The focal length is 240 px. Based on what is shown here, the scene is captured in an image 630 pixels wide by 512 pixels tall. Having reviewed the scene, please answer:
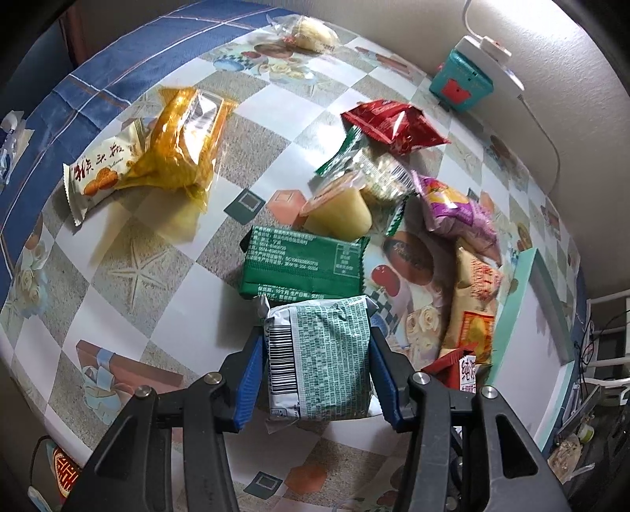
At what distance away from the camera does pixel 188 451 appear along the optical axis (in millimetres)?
42

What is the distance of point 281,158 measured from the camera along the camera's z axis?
0.569 ft

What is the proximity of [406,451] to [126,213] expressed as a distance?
0.289 m

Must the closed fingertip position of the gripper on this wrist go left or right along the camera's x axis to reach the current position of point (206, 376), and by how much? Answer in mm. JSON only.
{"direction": "left", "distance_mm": 38}

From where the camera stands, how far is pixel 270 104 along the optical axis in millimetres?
183

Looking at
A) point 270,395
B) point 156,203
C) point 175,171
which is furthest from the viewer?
point 156,203

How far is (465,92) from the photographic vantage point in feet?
0.750

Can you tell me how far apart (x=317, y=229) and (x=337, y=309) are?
6.6 cm

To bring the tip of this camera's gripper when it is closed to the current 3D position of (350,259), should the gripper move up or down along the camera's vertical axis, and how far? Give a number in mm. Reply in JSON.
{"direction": "up", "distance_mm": 41}

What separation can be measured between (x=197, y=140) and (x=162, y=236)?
0.067 metres

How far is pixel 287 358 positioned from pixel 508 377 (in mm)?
265

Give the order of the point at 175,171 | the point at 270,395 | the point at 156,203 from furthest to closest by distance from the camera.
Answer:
the point at 156,203 > the point at 175,171 > the point at 270,395

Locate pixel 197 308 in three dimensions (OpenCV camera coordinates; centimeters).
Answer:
(-7.3, 2.4, 13.8)

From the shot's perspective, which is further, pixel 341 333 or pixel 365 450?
pixel 365 450

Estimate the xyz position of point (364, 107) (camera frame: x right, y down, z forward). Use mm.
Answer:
(48, -153, 186)

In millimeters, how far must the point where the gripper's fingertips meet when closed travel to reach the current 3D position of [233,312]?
52

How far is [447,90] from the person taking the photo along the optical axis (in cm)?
24.7

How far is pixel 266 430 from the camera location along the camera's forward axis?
0.430ft

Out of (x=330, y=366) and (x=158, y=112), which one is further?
(x=158, y=112)

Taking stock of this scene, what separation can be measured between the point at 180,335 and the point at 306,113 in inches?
8.27

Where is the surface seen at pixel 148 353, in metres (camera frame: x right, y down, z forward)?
(-0.106, 0.053, 0.123)

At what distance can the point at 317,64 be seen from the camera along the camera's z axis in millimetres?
215

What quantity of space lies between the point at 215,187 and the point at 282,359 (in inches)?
4.97

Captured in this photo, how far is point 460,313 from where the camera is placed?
0.157m

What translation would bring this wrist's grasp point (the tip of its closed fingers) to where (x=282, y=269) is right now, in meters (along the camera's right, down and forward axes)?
(-0.017, -0.035, 0.001)

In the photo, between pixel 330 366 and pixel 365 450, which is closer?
pixel 330 366

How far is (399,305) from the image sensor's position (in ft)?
0.568
